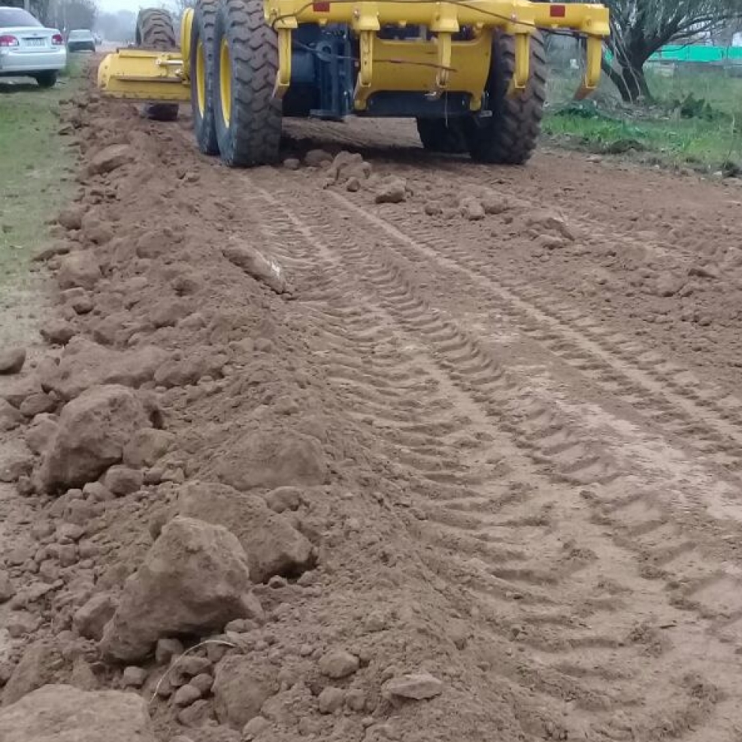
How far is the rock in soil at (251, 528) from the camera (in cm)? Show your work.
Endpoints: (188, 483), (297, 577)
Real size ≈ 38.9 cm
Size in pixels = √((297 − 188)² + (577 − 483)²) = 144 px
Focal length ≈ 1350 px
Depth = focal length × real size ÷ size in pixels = 1350 × 38.9 ÷ 144 = 364.7 cm
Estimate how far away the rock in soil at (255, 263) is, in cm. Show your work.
Endpoints: (224, 245), (288, 287)
Real size ≈ 40.5 cm
Size in pixels = √((288 − 224)² + (287 − 245)²) = 77 px
Depth = focal length × real size ÷ size in pixels = 1350 × 40.5 ÷ 77 = 710.1 cm
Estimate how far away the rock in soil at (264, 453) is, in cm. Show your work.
Endpoints: (214, 468), (327, 458)
Real size ≈ 34.5 cm
Size in pixels = √((327 − 214)² + (468 − 458)²) = 113 px
Depth = focal length × real size ÷ size in pixels = 1350 × 34.5 ÷ 113 = 412.2 cm
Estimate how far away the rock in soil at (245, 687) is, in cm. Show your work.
Endpoints: (240, 655), (240, 729)
Real size ≈ 16.8 cm
Size in pixels = 729 − 655 = 74 px
Depth = focal length × real size ÷ size in pixels = 1350 × 16.8 ÷ 74 = 306.5 cm
